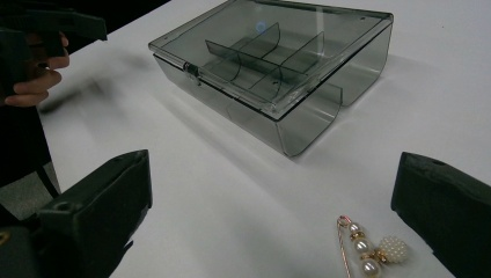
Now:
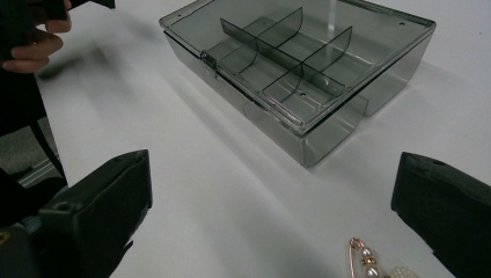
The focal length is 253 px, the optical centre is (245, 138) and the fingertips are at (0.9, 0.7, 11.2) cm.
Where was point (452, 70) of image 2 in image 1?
[420, 59]
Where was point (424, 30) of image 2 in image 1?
[382, 21]
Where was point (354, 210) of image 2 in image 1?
[341, 192]
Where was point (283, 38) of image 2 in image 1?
[264, 51]
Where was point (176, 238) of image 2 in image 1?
[168, 238]
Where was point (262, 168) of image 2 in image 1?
[249, 164]
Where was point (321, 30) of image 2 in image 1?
[298, 41]
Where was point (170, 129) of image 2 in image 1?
[162, 141]
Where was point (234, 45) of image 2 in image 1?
[218, 61]
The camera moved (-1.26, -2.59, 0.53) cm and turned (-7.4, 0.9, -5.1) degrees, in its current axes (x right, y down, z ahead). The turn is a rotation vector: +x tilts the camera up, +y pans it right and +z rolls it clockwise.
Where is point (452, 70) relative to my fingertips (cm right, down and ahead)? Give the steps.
In image 1: (420, 59)
Lens distortion: small
Corrected for the turn = (420, 59) rotated by (7.4, -0.9, 5.1) degrees = (430, 39)
Parallax in y = 39 − 70 = -31 px
Pixels from centre = 39 − 138 = -99 px
Depth = (focal length × move down − pixels from centre × move ahead) / parallax = (253 × (-2.59) − (-99) × 0.53) / (-31) = (-655.27 − (-52.47)) / (-31) = -602.8 / (-31) = 19.4 cm
Right of the camera ≈ 16.1 cm
Down from the camera ≈ -5.4 cm
From the fingertips = (right, down, depth) − fingertips = (16.1, -5.4, 19.4) − (0.9, 0.7, 11.2) = (15.2, -6.1, 8.2) cm
Between the fingers? no
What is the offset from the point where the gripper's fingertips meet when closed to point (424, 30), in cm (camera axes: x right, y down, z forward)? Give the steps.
In image 1: (382, 21)
Lens distortion: small
Corrected for the turn = (382, 21) rotated by (7.4, -0.9, 5.1) degrees = (398, -6)
Parallax in y = -6 − 30 = -36 px
Pixels from centre = -6 − 138 = -144 px
Depth = (focal length × move down − pixels from centre × move ahead) / parallax = (253 × (-2.59) − (-144) × 0.53) / (-36) = (-655.27 − (-76.32)) / (-36) = -578.95 / (-36) = 16.1 cm
Right of the camera ≈ 11.6 cm
Down from the camera ≈ -7.0 cm
From the fingertips = (right, down, depth) − fingertips = (11.6, -7.0, 16.1) − (0.9, 0.7, 11.2) = (10.7, -7.7, 4.9) cm
Between the fingers? no
